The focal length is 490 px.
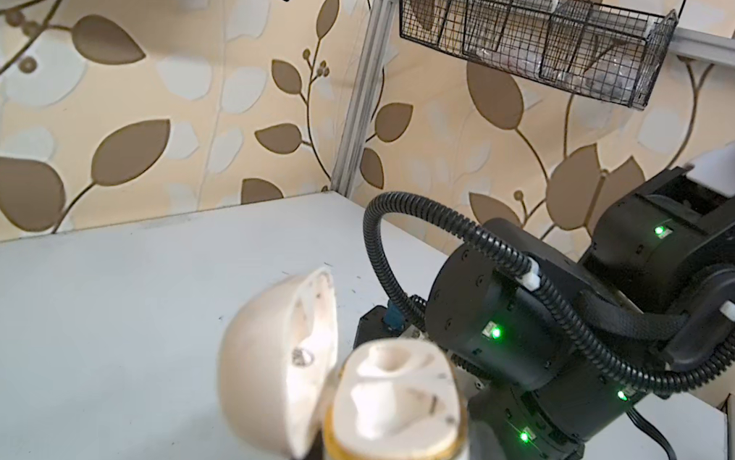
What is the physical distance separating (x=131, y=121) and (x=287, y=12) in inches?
11.14

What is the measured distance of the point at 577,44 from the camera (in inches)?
25.40

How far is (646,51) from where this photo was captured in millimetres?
603

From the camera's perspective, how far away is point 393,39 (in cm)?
91.5

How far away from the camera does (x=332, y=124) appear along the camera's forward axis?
0.938 meters

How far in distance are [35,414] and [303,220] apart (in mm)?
466

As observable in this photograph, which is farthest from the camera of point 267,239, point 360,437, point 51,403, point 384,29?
point 384,29

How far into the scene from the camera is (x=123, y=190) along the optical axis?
2.210 ft

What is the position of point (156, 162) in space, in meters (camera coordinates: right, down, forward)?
(-0.292, -0.092, 0.691)

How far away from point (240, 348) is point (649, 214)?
0.881ft

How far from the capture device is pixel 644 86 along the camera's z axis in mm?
624

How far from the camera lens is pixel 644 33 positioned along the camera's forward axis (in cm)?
60.9

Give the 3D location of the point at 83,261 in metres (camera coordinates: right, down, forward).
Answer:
(-0.311, 0.028, 0.564)

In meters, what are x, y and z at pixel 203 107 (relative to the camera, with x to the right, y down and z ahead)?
(-0.237, -0.171, 0.712)

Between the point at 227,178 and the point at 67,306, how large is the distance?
34.2 centimetres

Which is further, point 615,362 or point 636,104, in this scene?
point 636,104

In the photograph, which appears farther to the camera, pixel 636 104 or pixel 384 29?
pixel 384 29

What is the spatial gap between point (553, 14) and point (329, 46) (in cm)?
39.0

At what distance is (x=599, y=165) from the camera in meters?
0.723

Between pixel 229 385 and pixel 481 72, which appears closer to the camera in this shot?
pixel 229 385

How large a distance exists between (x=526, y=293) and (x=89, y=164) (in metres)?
0.586

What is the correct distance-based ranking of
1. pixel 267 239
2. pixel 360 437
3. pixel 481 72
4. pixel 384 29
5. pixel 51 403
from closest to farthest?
pixel 360 437
pixel 51 403
pixel 267 239
pixel 481 72
pixel 384 29

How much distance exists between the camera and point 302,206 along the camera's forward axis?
85.5 centimetres
